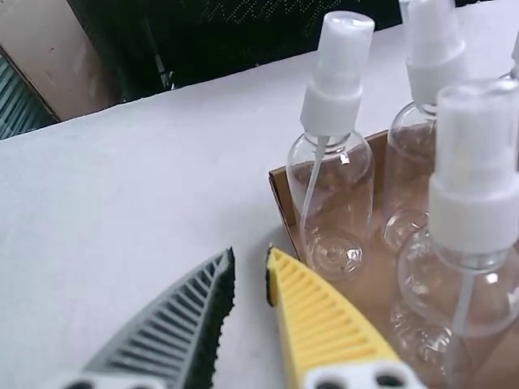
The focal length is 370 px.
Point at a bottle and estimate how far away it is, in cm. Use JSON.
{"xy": [330, 165], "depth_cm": 15.9}
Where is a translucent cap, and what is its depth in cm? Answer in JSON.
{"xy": [334, 91], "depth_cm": 13.7}
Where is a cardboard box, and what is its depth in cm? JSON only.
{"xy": [370, 291], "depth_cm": 21.7}
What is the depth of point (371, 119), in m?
0.311
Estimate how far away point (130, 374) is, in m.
0.074
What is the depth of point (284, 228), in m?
0.255
